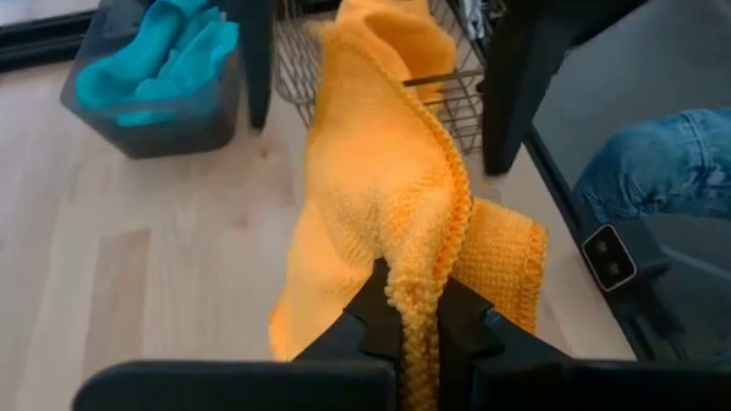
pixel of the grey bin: (158, 127)
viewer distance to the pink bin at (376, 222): Not in frame
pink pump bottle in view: No
